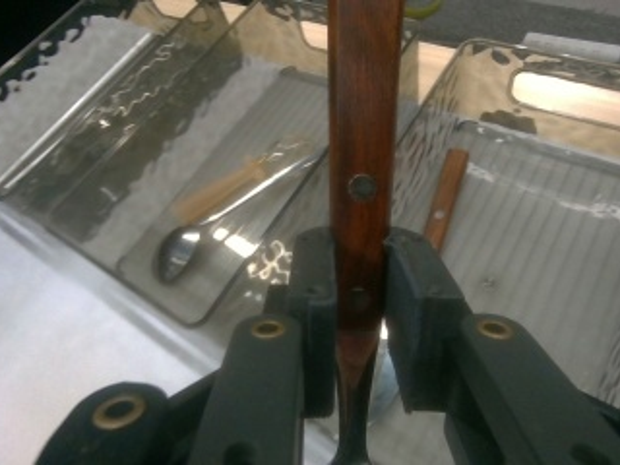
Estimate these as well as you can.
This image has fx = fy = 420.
[INFO] distance camera to the handle at column 361, row 146 (centimeters): 8
[INFO] point column 541, row 188 to the handle at column 361, row 146 straight line (centimeters): 27
[INFO] farthest of point column 351, row 270 and point column 489, row 223: point column 489, row 223
[INFO] point column 47, row 216 depth (from camera) (centimeters): 29
